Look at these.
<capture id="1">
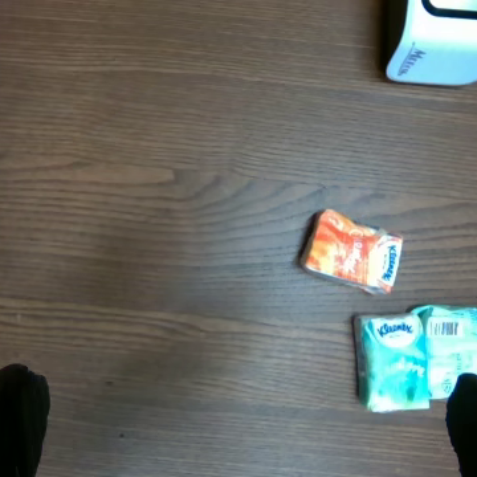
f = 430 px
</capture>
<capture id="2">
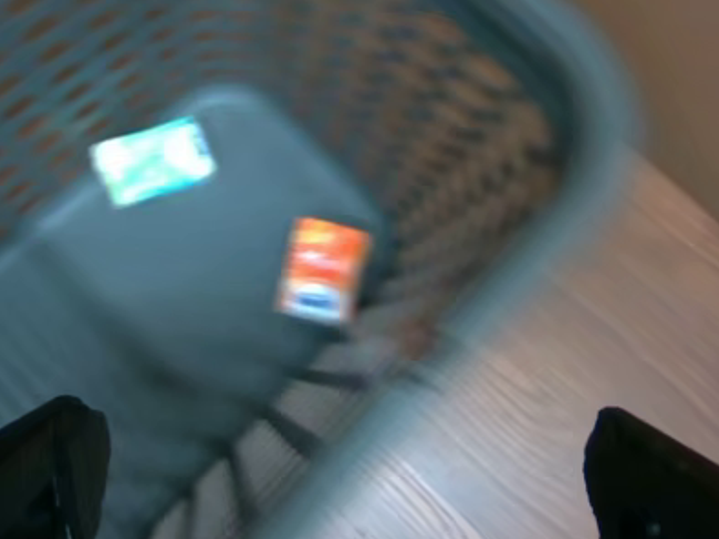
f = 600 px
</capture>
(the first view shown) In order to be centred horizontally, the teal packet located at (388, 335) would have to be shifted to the left.
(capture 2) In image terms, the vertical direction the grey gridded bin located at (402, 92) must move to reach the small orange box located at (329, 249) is down.
